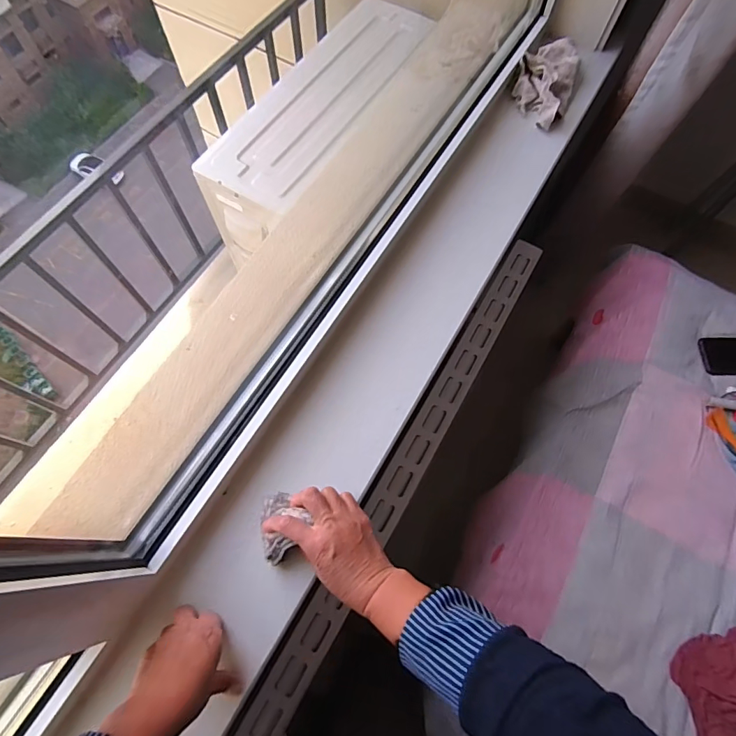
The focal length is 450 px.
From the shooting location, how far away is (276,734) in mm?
651

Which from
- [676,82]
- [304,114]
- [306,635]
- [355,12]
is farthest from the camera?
[355,12]

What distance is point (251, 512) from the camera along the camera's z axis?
0.542 meters

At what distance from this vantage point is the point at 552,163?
29.91 inches

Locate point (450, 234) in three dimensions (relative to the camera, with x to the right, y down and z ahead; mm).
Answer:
(130, -212, 715)

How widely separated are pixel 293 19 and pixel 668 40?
3.360ft

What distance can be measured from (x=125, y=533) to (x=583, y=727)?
1.497ft

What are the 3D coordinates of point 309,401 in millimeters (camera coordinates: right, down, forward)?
(-78, 44, 601)

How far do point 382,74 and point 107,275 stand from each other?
888mm

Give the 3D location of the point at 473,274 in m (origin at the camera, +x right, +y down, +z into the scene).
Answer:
(0.159, -0.141, 0.682)

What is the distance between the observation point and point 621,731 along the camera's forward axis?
295 mm

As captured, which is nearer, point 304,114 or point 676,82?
point 676,82

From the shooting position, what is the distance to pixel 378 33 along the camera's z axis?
123.9 centimetres

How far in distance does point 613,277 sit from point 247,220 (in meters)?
0.871

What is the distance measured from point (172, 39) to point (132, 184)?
1.355 meters

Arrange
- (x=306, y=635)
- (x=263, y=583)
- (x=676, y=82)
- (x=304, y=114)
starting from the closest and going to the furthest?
(x=263, y=583) → (x=306, y=635) → (x=676, y=82) → (x=304, y=114)

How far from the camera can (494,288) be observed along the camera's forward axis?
3.101 feet

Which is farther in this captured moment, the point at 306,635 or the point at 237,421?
the point at 306,635

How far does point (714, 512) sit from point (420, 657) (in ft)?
2.274

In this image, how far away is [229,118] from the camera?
127.4cm

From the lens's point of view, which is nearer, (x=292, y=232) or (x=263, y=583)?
(x=263, y=583)

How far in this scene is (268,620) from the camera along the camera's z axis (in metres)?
0.502

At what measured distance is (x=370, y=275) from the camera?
0.632 meters
